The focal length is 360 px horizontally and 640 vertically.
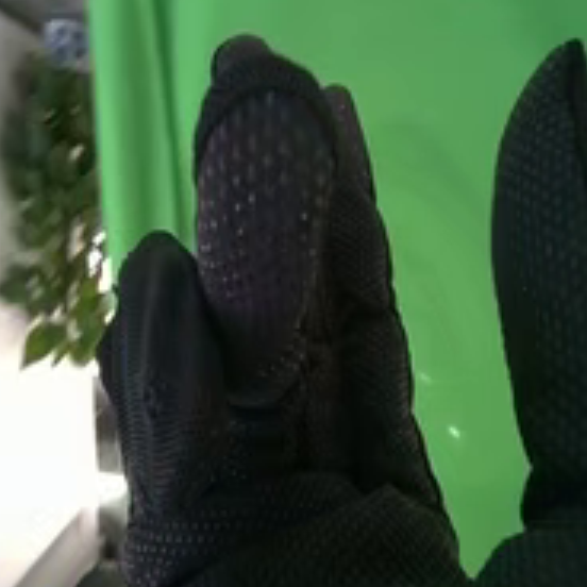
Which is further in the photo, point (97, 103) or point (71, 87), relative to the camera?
point (71, 87)

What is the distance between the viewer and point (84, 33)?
7.853ft

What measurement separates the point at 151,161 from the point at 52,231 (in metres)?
1.69

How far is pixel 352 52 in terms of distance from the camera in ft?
3.49

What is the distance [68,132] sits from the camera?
7.830 ft

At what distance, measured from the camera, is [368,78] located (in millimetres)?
1069

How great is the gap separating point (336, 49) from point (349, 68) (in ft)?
0.16

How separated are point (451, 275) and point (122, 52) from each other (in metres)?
1.09

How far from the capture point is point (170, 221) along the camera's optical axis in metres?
1.19

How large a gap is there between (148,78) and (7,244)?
5.844 ft

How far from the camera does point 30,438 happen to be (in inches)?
91.75

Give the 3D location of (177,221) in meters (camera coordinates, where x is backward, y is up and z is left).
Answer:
(-1.197, 0.135, 0.390)

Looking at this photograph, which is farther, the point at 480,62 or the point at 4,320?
the point at 4,320

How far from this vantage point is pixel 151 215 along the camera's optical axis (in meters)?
1.17

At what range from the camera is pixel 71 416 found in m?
2.62

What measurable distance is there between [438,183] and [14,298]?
2.48 meters

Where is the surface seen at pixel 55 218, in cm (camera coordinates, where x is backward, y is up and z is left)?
(-238.1, 28.5, 160.8)

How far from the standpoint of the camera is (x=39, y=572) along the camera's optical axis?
2.45 m

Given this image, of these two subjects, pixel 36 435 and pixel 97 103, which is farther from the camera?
pixel 36 435

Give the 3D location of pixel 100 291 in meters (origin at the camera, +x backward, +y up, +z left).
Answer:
(-2.435, 0.006, 1.329)

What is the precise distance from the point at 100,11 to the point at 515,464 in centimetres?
151.6
